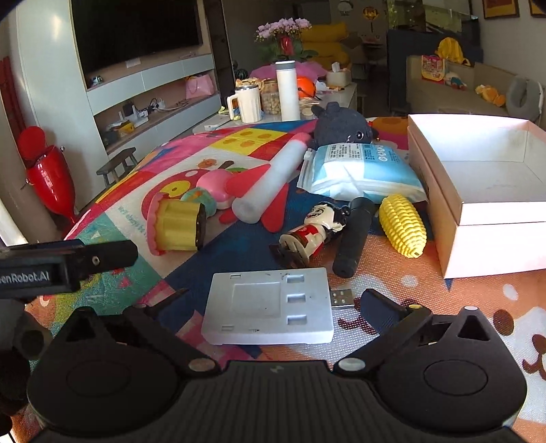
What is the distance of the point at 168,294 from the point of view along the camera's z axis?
0.18 meters

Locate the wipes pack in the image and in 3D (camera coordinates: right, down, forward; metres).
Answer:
(358, 167), at (0.071, -0.055, 0.212)

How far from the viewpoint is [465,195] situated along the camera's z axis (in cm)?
21.6

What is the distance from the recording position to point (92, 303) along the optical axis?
0.584 feet

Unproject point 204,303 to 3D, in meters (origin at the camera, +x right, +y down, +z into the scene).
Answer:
(-0.052, 0.053, 0.173)

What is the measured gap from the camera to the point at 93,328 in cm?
6.3

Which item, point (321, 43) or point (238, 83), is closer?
point (238, 83)

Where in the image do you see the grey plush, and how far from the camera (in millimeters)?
[341,126], 264 millimeters

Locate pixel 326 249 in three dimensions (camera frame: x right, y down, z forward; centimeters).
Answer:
(3.8, 1.5, 20.0)

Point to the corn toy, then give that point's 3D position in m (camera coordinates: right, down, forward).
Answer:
(403, 225), at (0.094, -0.004, 0.175)

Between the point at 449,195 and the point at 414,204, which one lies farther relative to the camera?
the point at 414,204

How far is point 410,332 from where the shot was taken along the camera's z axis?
0.07 m

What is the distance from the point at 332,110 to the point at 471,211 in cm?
20.7

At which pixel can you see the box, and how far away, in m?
(495, 245), 0.124 m

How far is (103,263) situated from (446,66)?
7.259ft

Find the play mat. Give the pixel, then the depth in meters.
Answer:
[427, 283], 0.161 meters

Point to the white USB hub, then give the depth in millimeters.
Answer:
(270, 307), 128 millimeters

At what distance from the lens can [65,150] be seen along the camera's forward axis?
118.8 cm

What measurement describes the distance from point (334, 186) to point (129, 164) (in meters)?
1.80

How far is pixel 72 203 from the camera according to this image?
110.0 cm

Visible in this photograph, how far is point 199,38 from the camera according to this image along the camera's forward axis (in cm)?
213.7

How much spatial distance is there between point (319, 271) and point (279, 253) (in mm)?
47

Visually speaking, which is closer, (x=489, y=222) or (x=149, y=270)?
(x=489, y=222)
